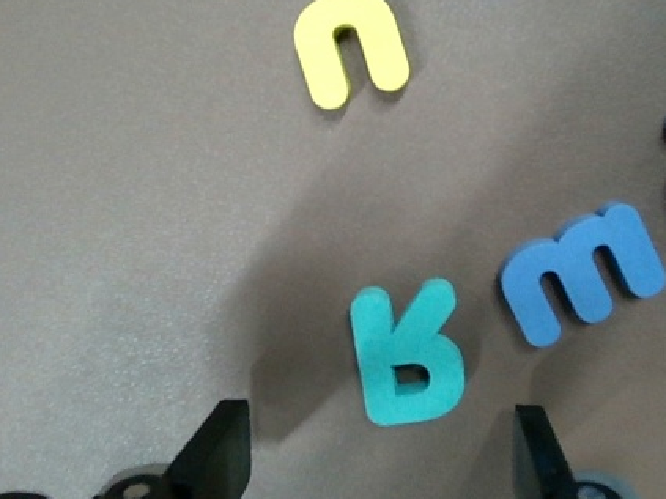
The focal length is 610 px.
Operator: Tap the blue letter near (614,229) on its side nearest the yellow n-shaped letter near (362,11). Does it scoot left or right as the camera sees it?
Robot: Right
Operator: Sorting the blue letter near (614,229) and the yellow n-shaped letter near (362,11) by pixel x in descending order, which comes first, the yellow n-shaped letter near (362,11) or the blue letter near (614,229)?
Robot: The blue letter
